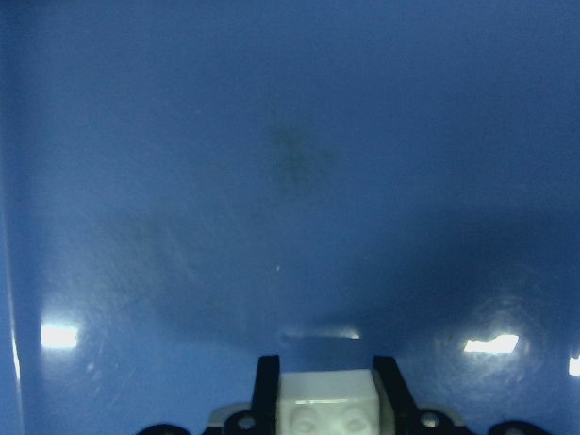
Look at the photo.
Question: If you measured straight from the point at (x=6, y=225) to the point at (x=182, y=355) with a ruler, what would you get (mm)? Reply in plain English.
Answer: I get 82 mm.

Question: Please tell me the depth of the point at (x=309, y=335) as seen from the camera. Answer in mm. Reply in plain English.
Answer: About 162 mm.

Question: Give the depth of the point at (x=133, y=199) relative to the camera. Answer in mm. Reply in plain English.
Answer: 163 mm or so.

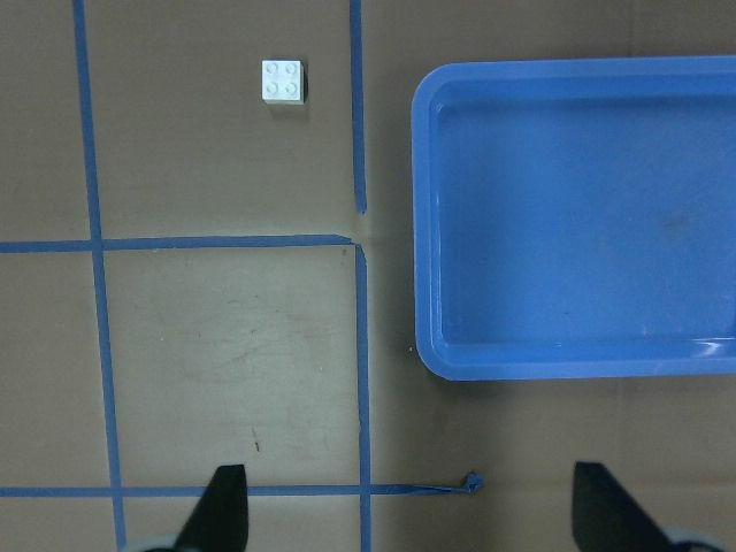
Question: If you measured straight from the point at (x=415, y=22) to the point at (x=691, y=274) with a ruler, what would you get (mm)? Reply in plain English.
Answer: I get 333 mm.

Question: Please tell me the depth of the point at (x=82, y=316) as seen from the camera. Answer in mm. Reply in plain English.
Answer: About 496 mm.

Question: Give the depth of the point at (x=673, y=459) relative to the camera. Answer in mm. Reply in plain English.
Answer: 503 mm or so.

